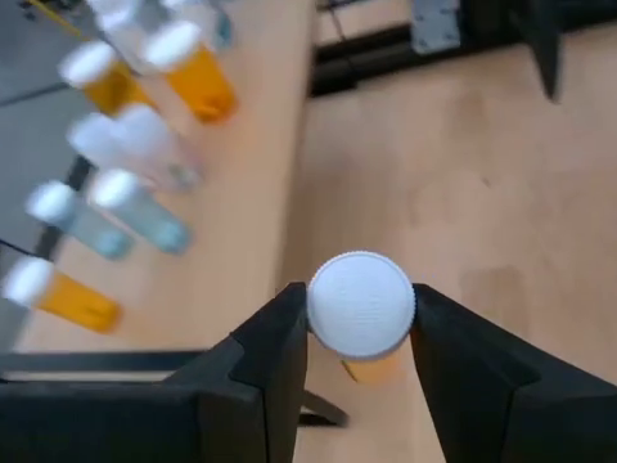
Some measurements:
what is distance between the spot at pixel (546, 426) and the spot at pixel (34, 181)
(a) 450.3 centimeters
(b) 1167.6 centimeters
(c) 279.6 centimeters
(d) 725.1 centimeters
c
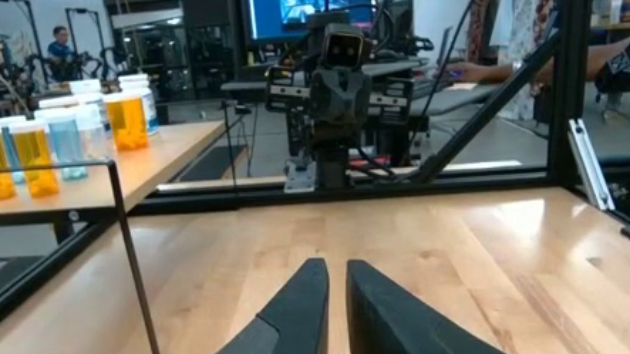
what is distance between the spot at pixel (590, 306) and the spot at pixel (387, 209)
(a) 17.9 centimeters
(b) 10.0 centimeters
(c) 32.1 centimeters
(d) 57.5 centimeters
c
